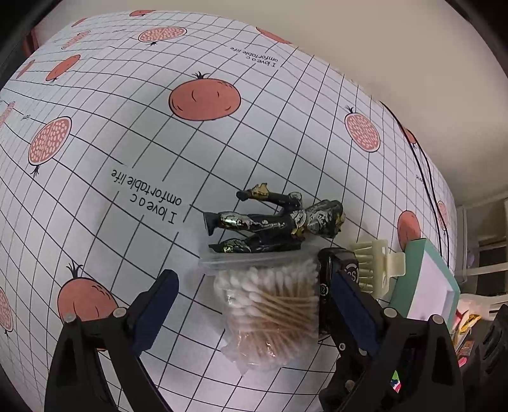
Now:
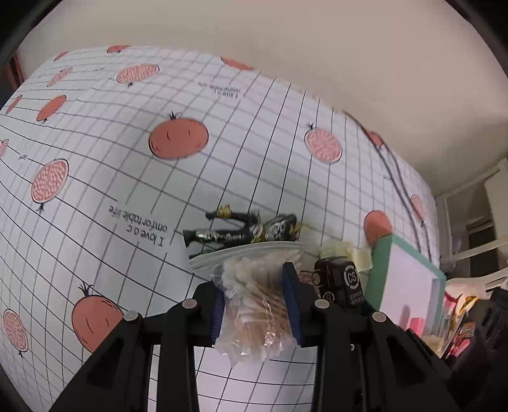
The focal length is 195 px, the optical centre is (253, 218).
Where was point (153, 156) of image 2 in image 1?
[172, 115]
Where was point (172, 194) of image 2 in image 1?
[192, 161]
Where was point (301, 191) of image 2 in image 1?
[340, 177]
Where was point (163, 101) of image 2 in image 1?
[189, 61]
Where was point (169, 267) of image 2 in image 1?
[180, 250]
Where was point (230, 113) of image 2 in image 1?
[267, 81]
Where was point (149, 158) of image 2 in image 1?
[168, 117]
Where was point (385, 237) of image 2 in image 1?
[416, 241]
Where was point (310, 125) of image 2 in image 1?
[349, 109]
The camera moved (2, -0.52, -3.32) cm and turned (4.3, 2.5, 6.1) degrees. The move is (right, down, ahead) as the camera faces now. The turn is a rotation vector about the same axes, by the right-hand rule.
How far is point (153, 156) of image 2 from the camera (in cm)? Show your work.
In image 1: (172, 115)
Lens distortion: too large to triangulate
Depth ≈ 17.8 cm
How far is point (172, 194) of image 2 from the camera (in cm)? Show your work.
In image 1: (192, 161)
Lens distortion: too large to triangulate
Depth ≈ 17.3 cm
